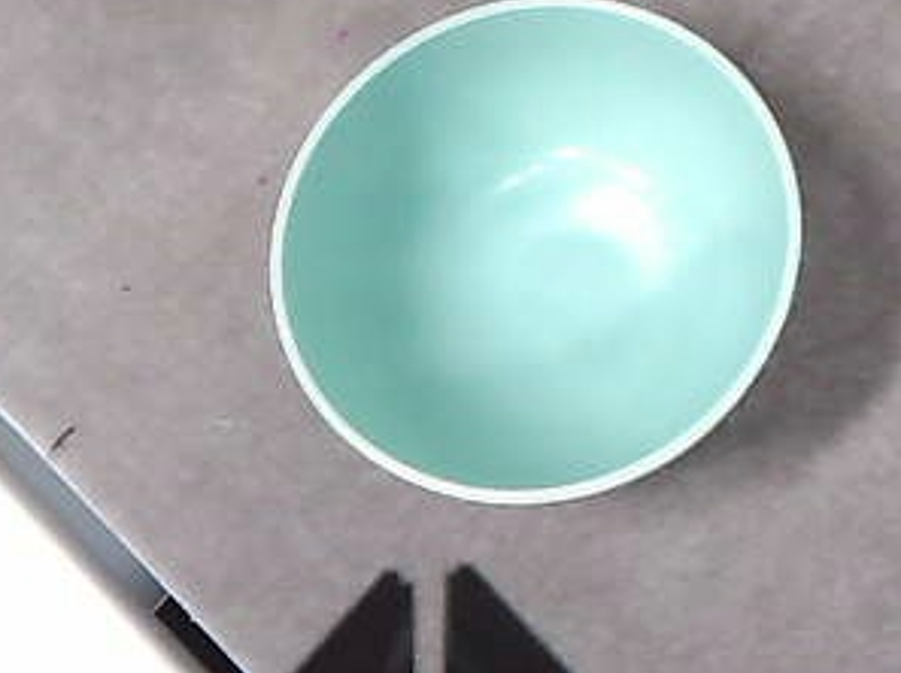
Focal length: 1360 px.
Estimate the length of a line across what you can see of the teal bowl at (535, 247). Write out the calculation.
Real span ~ 11.8 cm
Edge pixels: (271, 250), (799, 250)
Span in pixels = 799 - 271 = 528 px
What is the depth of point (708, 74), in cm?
30.9
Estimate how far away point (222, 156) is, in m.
0.400
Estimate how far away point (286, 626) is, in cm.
35.0
